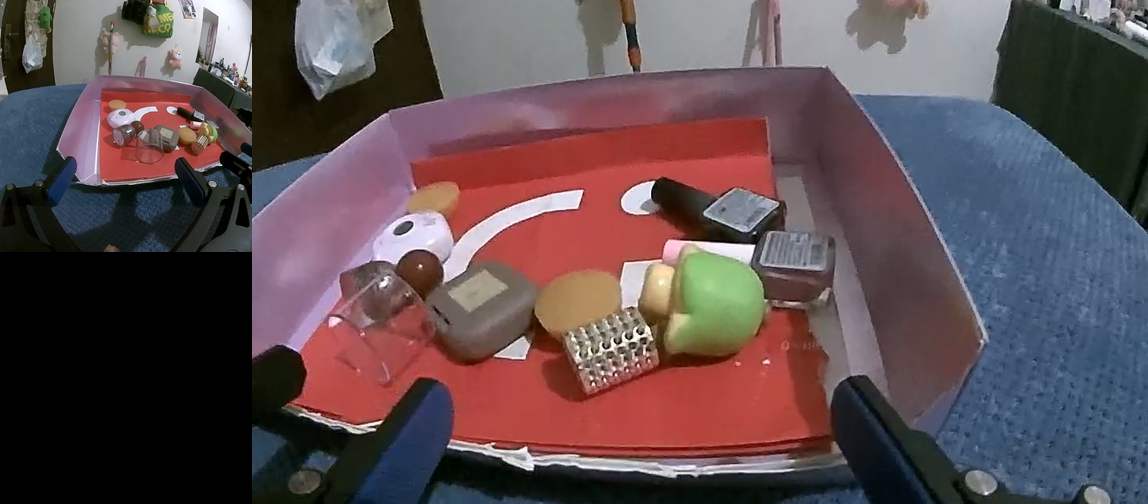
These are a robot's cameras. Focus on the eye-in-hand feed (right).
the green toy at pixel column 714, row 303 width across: 46 millimetres
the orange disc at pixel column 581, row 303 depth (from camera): 197 millimetres
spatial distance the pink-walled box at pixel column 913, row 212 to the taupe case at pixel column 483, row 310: 172 millimetres
